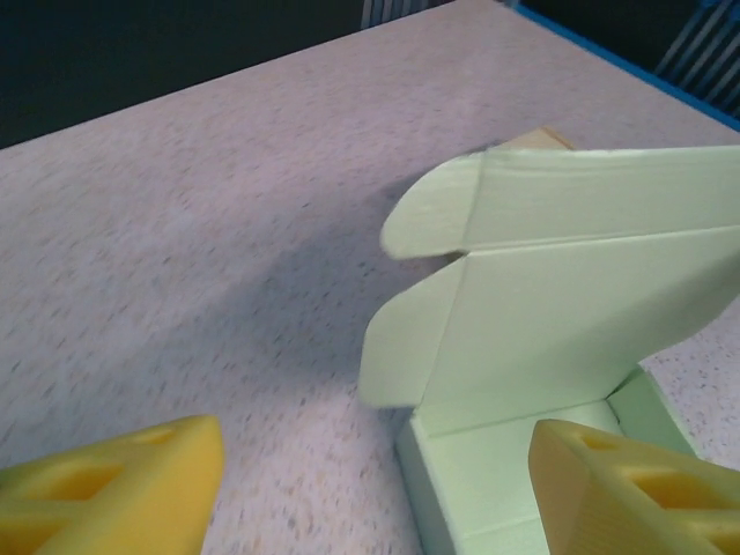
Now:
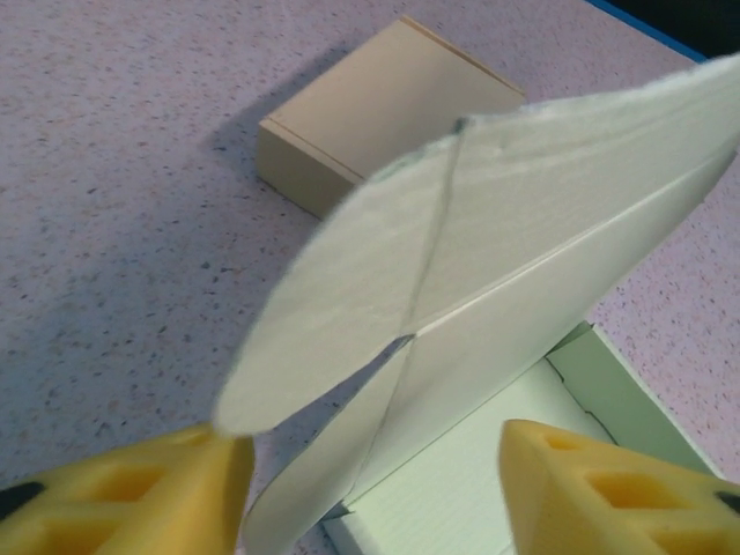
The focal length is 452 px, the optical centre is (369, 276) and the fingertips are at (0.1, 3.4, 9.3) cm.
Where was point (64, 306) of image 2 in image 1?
[275, 265]
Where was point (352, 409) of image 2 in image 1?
[430, 283]
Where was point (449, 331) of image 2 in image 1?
[487, 266]
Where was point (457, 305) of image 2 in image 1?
[495, 246]
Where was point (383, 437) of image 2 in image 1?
[447, 353]
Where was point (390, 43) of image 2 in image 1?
[527, 140]
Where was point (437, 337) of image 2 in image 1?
[480, 265]
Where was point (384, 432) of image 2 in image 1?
[448, 343]
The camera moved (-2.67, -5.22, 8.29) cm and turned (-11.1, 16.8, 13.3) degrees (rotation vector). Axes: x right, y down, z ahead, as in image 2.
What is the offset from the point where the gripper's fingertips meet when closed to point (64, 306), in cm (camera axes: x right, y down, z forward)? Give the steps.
Same point in image 1: (275, 265)
Lens distortion: small
Corrected for the turn = (275, 265) rotated by (11.1, -16.8, -13.3) degrees = (109, 212)
Parallax in y = 212 − 306 = -94 px
Pixels from centre = 212 − 276 = -64 px
Depth = (focal length × move down − pixels from centre × move ahead) / parallax = (452 × (-5.22) − (-64) × 8.29) / (-94) = (-2359.44 − (-530.56)) / (-94) = -1828.88 / (-94) = 19.5 cm
Right of the camera ≈ -13.4 cm
Down from the camera ≈ 1.3 cm
Offset = (right, down, depth) − fingertips = (-13.4, 1.3, 19.5) − (0.1, 3.4, 9.3) = (-13.5, -2.1, 10.2) cm
Between the fingers? no
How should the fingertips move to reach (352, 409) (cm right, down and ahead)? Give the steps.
Same point in image 1: (430, 283)
Lens distortion: small
Corrected for the turn = (430, 283) rotated by (11.1, -16.8, -13.3) degrees = (287, 196)
Parallax in y = 196 − 409 = -213 px
Pixels from centre = 196 − 276 = -80 px
Depth = (focal length × move down − pixels from centre × move ahead) / parallax = (452 × (-5.22) − (-80) × 8.29) / (-213) = (-2359.44 − (-663.2)) / (-213) = -1696.24 / (-213) = 8.0 cm
Right of the camera = (x − centre x) × depth / focal length = (352 − 369) × 8.0 / 452 = -0.3 cm
Down from the camera = (y − centre y) × depth / focal length = (409 − 276) × 8.0 / 452 = 2.4 cm
Offset = (right, down, depth) − fingertips = (-0.3, 2.4, 8.0) − (0.1, 3.4, 9.3) = (-0.4, -1.0, -1.3) cm
Between the fingers? maybe
